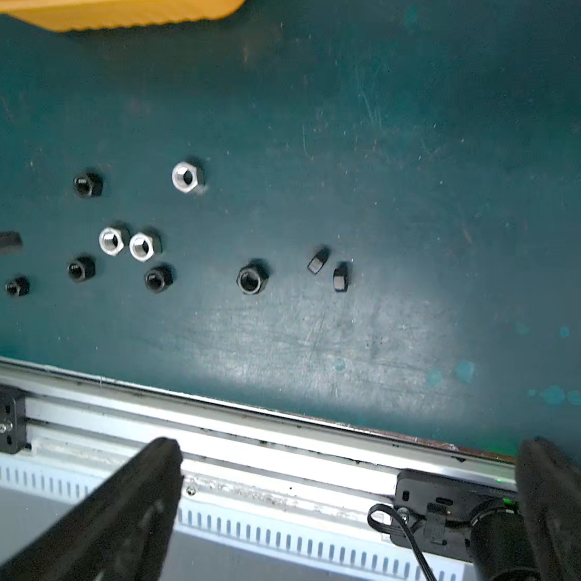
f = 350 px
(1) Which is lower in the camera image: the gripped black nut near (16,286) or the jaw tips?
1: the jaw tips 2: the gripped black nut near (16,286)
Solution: 1: the jaw tips
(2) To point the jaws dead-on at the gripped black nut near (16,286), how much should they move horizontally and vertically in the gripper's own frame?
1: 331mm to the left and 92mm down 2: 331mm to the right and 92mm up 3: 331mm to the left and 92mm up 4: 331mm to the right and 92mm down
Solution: 1: 331mm to the left and 92mm down
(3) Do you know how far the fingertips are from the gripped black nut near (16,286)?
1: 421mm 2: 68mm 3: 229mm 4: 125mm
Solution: 1: 421mm
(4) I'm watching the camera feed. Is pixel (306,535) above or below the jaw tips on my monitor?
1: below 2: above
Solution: 1: below
